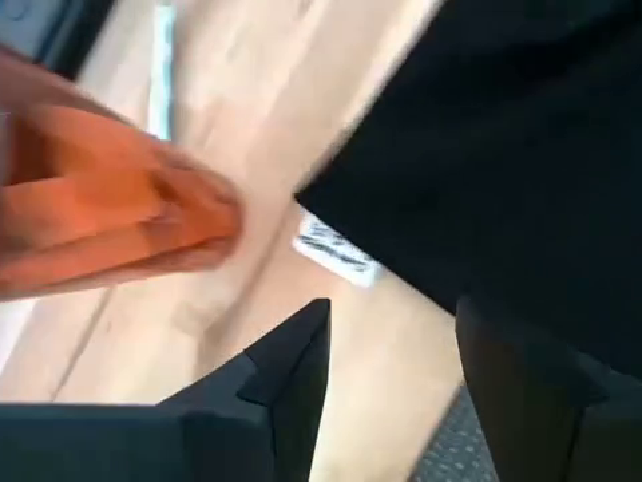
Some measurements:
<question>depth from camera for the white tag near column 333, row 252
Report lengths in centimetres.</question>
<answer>Depth: 25.3 centimetres.</answer>
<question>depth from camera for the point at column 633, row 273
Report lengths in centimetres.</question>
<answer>Depth: 20.4 centimetres.</answer>
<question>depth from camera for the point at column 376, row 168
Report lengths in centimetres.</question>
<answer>Depth: 24.6 centimetres.</answer>
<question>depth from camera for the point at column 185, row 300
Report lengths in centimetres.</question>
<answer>Depth: 28.0 centimetres.</answer>
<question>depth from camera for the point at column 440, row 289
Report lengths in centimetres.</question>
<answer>Depth: 23.2 centimetres.</answer>
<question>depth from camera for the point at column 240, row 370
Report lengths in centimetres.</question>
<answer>Depth: 6.8 centimetres.</answer>
